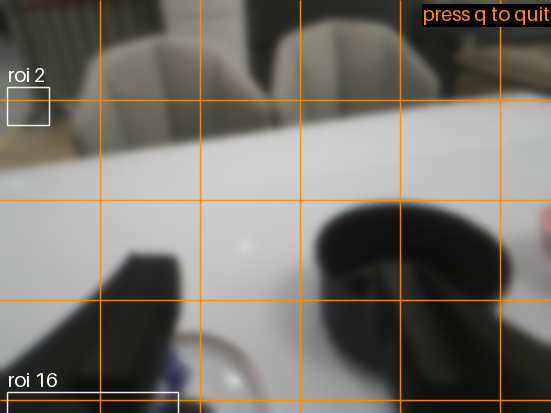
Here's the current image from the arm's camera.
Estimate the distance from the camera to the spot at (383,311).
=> 10.1 cm
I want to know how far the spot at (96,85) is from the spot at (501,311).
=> 96.3 cm
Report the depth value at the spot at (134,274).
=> 9.8 cm
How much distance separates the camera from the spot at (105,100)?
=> 103.1 cm
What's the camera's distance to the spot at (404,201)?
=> 63.6 cm
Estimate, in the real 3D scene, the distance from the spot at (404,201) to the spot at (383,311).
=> 56.1 cm
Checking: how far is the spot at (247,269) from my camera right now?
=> 51.1 cm
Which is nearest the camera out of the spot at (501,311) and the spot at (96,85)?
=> The spot at (501,311)
